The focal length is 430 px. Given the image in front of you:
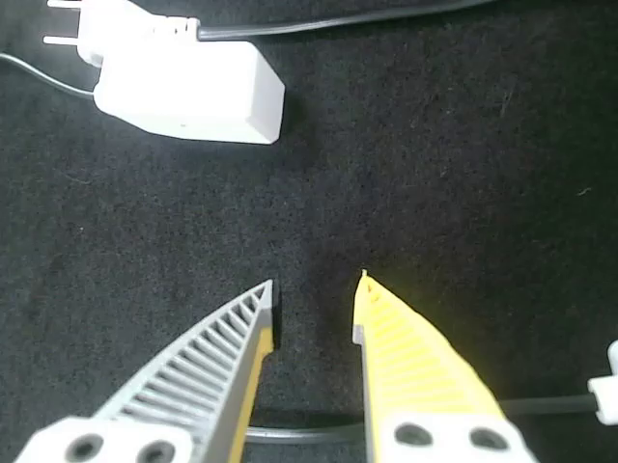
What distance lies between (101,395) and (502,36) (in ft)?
0.706

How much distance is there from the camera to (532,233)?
148 mm

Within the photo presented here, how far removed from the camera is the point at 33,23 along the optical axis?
0.712 feet

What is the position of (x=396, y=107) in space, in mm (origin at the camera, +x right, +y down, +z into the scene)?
(34, -46, 164)

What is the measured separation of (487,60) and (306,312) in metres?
0.113

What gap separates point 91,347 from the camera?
194 millimetres

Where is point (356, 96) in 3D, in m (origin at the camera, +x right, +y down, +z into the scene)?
(0.019, -0.051, 0.169)

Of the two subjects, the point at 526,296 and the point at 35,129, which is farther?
the point at 35,129

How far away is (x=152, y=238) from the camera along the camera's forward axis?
0.190 meters

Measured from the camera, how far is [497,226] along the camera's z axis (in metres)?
0.151

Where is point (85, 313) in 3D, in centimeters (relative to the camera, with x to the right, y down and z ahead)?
(-9.9, 3.8, 19.6)

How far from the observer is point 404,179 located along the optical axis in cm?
16.2

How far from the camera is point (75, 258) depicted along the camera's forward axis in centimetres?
20.0

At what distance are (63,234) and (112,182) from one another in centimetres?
3.5

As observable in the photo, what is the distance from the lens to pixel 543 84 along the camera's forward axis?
15.0 cm

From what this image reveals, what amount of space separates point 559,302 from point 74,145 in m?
0.211

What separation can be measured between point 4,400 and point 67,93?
0.489ft

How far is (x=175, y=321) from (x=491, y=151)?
0.140 meters

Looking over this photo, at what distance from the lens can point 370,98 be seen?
0.167m

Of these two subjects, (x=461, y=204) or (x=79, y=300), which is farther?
(x=79, y=300)
